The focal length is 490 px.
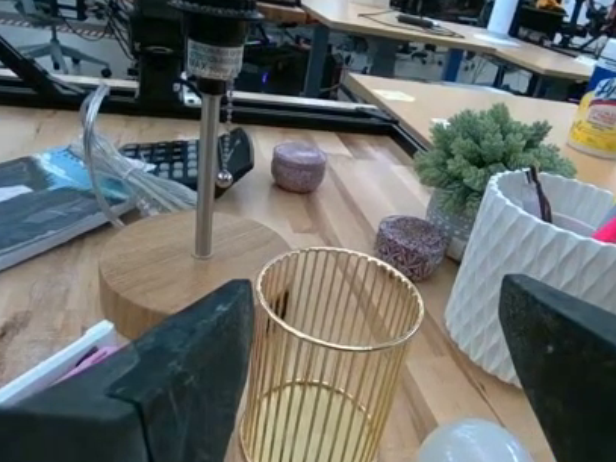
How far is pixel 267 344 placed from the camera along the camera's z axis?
0.729ft

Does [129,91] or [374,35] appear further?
[374,35]

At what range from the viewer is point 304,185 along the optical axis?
541mm

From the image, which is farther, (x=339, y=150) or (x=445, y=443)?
(x=339, y=150)

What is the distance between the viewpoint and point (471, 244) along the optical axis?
0.34 m

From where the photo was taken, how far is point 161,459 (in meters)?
0.06

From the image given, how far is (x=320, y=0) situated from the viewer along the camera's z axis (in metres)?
2.39

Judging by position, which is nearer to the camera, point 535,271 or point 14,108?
point 535,271

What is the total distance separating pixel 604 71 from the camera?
0.86 m

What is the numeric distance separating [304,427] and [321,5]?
225.6 centimetres

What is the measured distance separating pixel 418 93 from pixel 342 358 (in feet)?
3.34

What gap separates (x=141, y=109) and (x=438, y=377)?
55.2 centimetres

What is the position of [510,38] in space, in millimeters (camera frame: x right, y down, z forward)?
(1196, -1133, 2811)

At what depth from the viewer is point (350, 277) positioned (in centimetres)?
26.9

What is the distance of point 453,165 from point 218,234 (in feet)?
0.69

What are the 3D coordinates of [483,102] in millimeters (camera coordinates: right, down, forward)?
(424, -310, 1158)

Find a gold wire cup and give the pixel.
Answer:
(333,347)

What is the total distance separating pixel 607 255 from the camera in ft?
0.87
